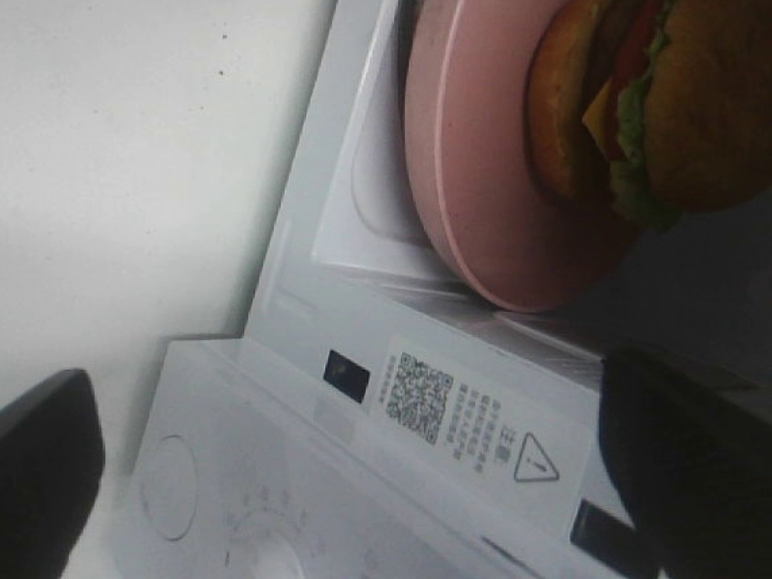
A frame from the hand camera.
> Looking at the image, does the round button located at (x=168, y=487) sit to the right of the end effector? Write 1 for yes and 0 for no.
0
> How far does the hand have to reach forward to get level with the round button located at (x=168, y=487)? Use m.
0.09 m.
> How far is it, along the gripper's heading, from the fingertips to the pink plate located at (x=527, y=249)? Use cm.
21 cm.
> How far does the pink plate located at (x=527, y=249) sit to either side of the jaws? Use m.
Right by 0.10 m.
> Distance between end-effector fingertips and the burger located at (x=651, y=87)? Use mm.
212 mm.
